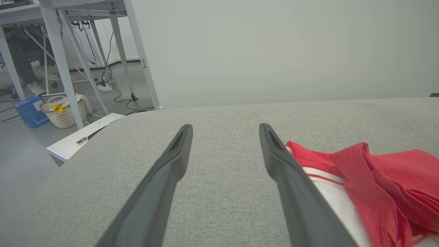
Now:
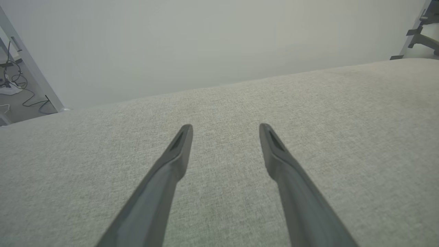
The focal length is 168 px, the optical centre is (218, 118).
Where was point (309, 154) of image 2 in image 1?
[316, 143]
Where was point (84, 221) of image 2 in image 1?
[213, 150]
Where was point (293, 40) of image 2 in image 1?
[333, 74]
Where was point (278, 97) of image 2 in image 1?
[308, 114]
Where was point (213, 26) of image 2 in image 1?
[271, 62]
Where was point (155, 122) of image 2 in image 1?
[236, 119]
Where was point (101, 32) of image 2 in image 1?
[201, 63]
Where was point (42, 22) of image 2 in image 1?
[171, 55]
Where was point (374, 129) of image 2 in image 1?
[362, 138]
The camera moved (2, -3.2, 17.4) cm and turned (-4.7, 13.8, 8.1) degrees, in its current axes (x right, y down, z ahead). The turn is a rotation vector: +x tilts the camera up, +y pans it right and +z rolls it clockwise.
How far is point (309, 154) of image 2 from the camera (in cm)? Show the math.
Match in image 1: (316, 143)
Lens distortion: small
Without the rotation = (316, 143) rotated by (4.7, -13.8, -8.1) degrees = (269, 117)
Parallax in x = 269 - 309 = -40 px
Pixels from centre = 269 - 218 = 51 px
Depth = (focal length × move right - pixels from centre × move ahead) / parallax = (168 × 2 - 51 × 17.4) / (-40) = (336 - 887.4) / (-40) = -551.4 / (-40) = 13.8 cm
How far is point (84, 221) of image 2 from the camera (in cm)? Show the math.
Match in image 1: (213, 150)
Lens distortion: too large to triangulate
Depth by eye ≈ 10.9 cm
